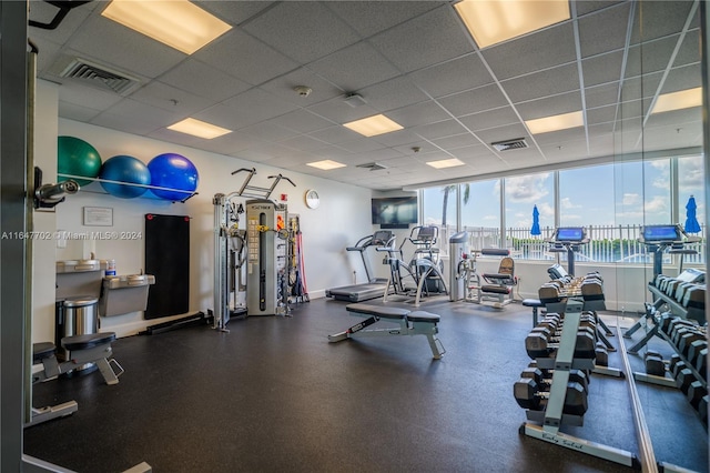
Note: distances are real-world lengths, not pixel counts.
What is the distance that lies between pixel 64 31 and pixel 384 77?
2.52 m

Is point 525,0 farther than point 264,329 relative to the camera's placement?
No

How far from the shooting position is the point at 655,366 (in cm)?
285

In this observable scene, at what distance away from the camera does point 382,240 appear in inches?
313

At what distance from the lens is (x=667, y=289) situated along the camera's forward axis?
2225 mm

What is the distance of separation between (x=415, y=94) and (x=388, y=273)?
21.3ft

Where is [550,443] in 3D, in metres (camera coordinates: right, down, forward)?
(1.22, 1.29, 2.09)

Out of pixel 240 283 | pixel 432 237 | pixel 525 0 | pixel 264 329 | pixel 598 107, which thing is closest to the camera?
pixel 525 0

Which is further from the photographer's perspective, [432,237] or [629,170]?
[432,237]

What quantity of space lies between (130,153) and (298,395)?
4.15 metres

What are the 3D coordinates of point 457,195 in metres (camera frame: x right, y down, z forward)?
(2.66, -1.05, 8.71)

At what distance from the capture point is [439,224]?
29.4ft

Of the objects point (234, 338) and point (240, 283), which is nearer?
point (234, 338)

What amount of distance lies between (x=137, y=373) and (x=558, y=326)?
393 cm

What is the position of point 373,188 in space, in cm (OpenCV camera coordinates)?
(52, -136, 945)

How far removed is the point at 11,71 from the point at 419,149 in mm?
5139

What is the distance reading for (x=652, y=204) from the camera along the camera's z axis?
2426 mm

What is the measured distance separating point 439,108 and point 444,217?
532 cm

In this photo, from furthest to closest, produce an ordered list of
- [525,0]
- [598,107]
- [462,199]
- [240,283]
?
[462,199] > [240,283] > [598,107] > [525,0]

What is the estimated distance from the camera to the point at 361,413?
8.10ft

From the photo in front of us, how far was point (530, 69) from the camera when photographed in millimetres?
3043

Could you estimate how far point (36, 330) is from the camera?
128 inches

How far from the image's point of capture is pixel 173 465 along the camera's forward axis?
1903 millimetres
